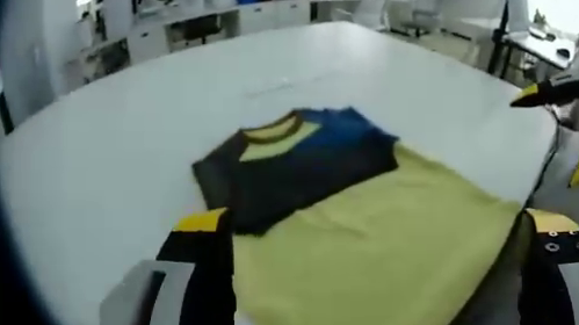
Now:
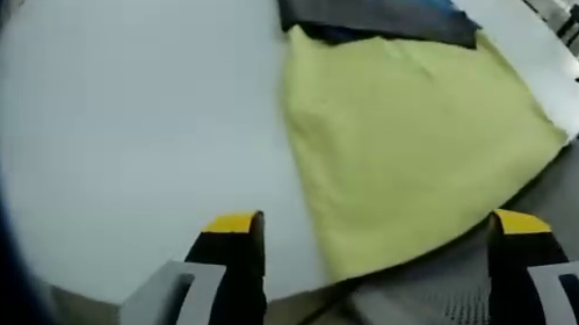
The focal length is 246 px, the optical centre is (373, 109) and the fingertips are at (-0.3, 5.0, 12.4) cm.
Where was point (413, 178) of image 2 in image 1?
out of view
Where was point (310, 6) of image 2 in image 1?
[230, 199]
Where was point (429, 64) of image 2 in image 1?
[353, 216]
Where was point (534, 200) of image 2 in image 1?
[487, 302]
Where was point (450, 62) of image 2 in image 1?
[373, 199]
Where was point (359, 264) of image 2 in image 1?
out of view
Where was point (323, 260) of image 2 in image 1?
out of view
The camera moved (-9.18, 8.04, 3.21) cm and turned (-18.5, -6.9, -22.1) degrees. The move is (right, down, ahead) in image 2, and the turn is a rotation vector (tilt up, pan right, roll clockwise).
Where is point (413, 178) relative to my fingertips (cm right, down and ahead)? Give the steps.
In image 1: out of view, so can't triangulate
Depth by eye ≈ 19.2 cm
Right of the camera ≈ 3.2 cm
Down from the camera ≈ 5.6 cm
From the fingertips = (right, down, depth) − fingertips = (3.2, 5.6, 19.2) − (-0.3, 5.0, 12.4) = (3.5, 0.6, 6.8) cm
Between the fingers? no
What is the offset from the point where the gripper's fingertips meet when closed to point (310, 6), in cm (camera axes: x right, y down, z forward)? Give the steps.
In image 1: (230, 199)
Lens distortion: too large to triangulate
Depth by eye ≈ 26.9 cm
Right of the camera ≈ -7.6 cm
Down from the camera ≈ -12.3 cm
From the fingertips = (right, down, depth) − fingertips = (-7.6, -12.3, 26.9) − (-0.3, 5.0, 12.4) = (-7.3, -17.3, 14.5) cm
Between the fingers? no
